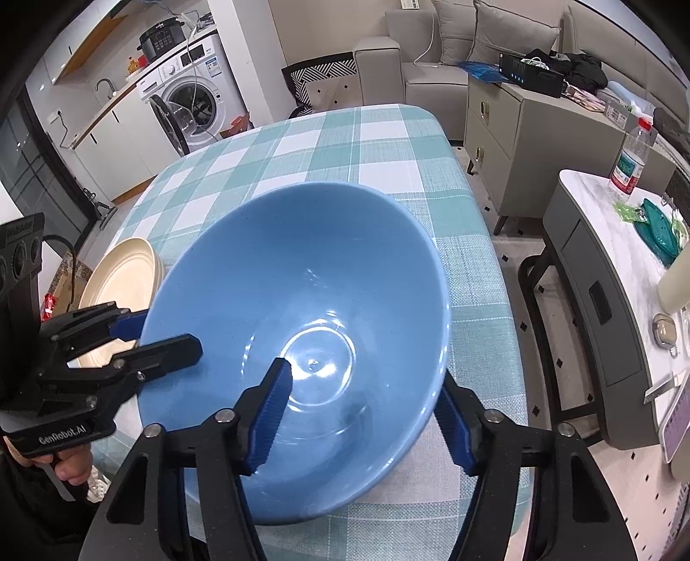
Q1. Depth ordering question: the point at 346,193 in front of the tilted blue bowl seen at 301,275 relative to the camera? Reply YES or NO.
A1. YES

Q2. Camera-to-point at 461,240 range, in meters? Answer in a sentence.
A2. The camera is 0.236 m from the point at 461,240.

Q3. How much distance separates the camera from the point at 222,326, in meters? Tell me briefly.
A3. Looks like 0.162 m.

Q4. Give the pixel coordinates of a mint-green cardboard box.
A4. I don't see a mint-green cardboard box.

